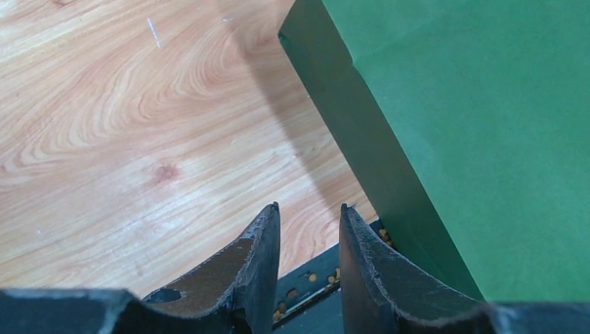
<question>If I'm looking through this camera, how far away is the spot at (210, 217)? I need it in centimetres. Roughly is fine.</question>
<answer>~33 centimetres</answer>
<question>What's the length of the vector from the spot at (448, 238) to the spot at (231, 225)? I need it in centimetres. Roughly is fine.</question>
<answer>~16 centimetres</answer>
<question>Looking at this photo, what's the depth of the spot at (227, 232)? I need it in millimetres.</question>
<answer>~331 millimetres</answer>
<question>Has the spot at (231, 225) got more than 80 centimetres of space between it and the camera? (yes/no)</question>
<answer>No</answer>
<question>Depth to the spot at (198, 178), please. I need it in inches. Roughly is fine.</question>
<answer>~13 inches</answer>
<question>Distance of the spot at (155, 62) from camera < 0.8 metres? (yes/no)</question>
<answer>Yes</answer>
